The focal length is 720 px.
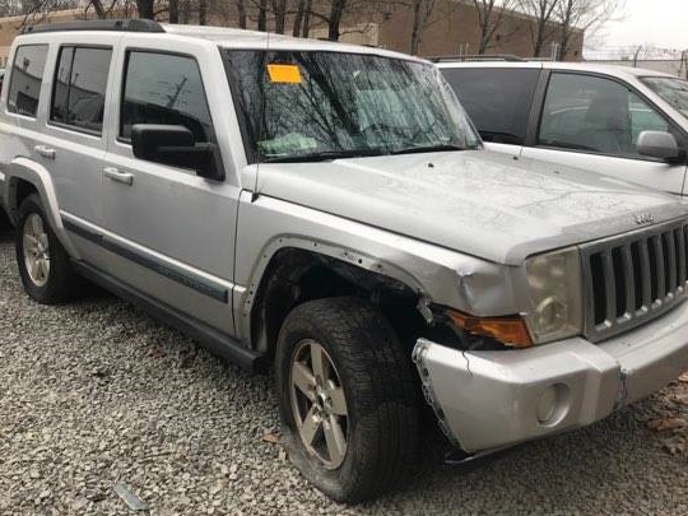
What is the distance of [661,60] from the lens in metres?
23.8

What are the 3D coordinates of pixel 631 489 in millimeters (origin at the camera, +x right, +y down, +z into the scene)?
(1245, 1004, 3070)

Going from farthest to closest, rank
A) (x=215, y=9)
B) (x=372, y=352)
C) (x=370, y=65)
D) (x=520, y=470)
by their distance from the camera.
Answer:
(x=215, y=9) → (x=370, y=65) → (x=520, y=470) → (x=372, y=352)

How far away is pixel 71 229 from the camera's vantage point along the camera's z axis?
460cm

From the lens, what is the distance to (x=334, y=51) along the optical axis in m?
3.79

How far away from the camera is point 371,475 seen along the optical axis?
2745 mm

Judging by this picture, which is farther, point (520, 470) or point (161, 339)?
point (161, 339)

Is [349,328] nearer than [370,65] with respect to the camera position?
Yes

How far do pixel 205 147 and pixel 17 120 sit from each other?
2743mm

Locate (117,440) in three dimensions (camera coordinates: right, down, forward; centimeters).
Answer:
(-106, 86, 339)

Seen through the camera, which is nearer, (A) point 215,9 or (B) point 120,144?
(B) point 120,144

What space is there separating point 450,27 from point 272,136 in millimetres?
33465

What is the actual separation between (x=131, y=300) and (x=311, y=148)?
153cm

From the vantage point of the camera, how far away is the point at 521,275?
93.8 inches

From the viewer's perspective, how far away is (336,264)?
2877 millimetres

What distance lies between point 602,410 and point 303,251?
132 centimetres

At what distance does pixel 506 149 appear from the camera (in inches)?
215

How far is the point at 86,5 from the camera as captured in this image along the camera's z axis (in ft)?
59.1

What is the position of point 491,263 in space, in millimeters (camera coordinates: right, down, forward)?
(493, 17, 2381)

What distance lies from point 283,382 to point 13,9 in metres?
21.3

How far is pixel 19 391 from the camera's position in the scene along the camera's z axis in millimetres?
3873

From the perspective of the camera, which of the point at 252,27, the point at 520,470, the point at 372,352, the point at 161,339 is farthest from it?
the point at 252,27

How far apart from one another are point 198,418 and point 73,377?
0.91 meters
